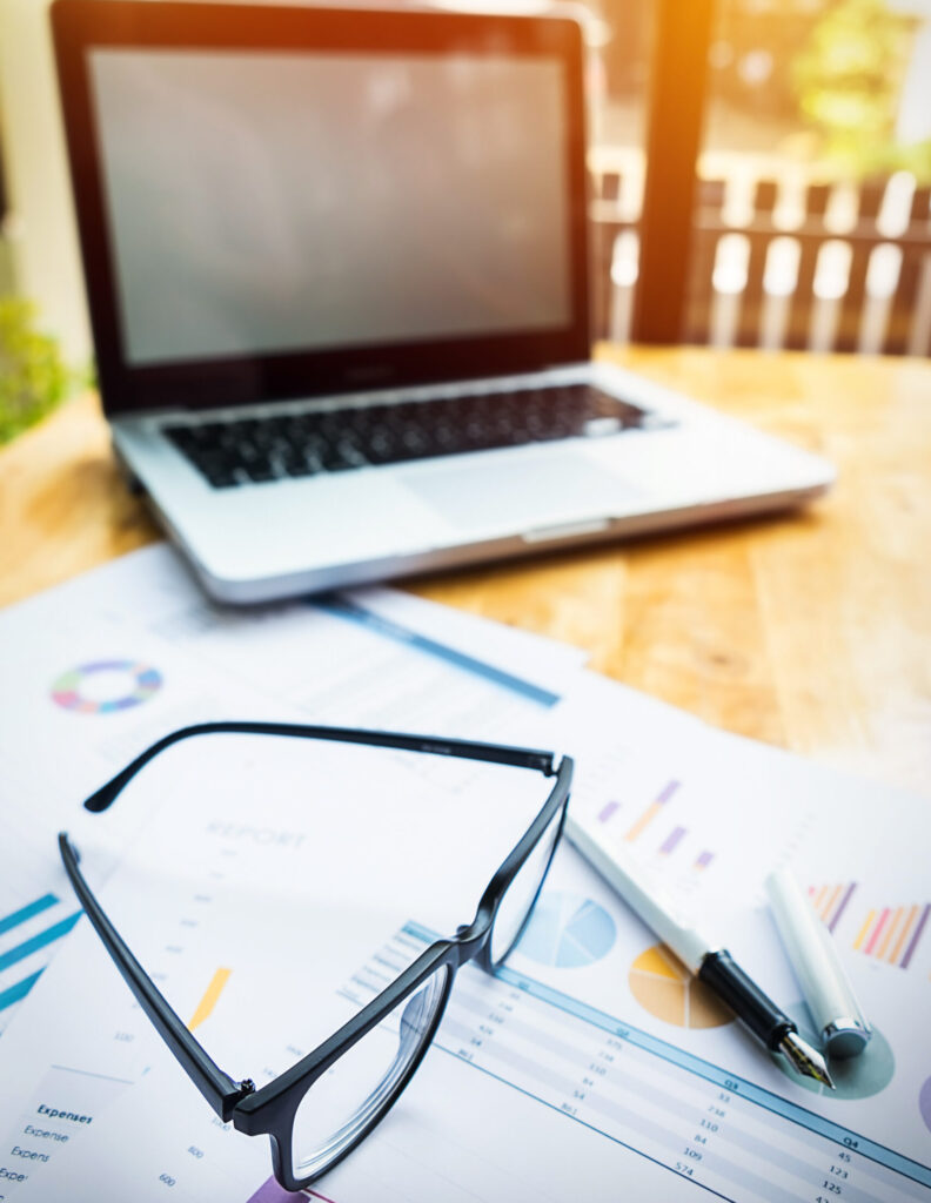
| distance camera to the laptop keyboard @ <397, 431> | 65 centimeters |
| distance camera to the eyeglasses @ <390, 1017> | 34 centimeters |
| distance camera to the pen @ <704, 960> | 37 centimeters |
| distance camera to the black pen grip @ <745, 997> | 36 centimeters |
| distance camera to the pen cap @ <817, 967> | 37 centimeters |
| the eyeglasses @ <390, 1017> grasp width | 12 centimeters |
